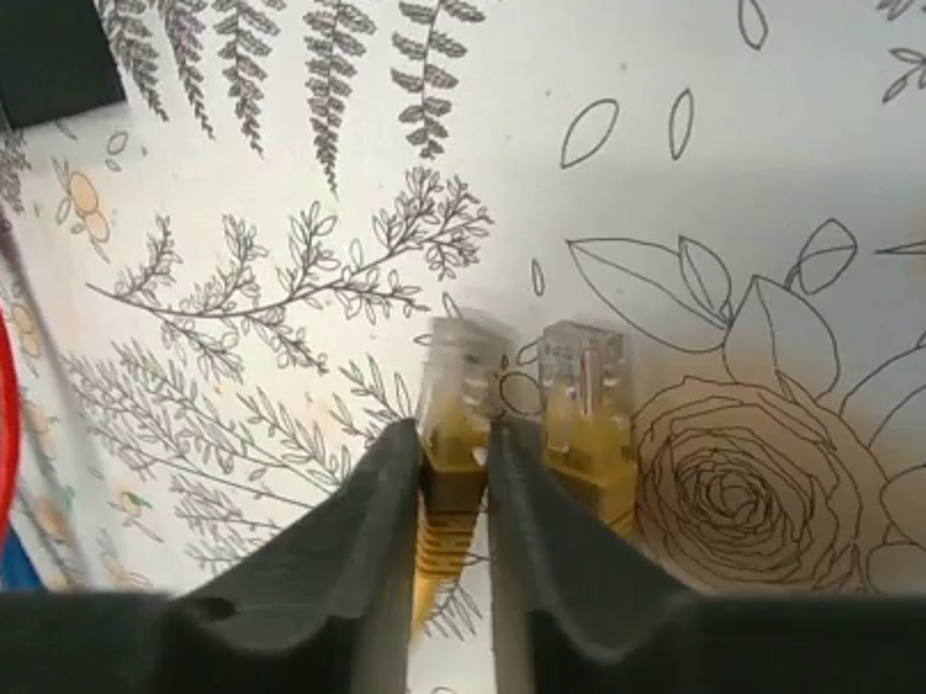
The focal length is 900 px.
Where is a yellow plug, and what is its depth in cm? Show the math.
Location: (585, 369)
Edges: (543, 432), (628, 429)
Apparent size = sqrt((628 - 543)^2 + (432 - 429)^2) = 85 px
Real size ≈ 1.3 cm
Depth = focal length * real size / apparent size = 900 * 1.3 / 85 = 13.8 cm
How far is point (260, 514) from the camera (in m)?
0.211
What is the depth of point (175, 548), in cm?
24.4
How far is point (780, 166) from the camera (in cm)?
10.9
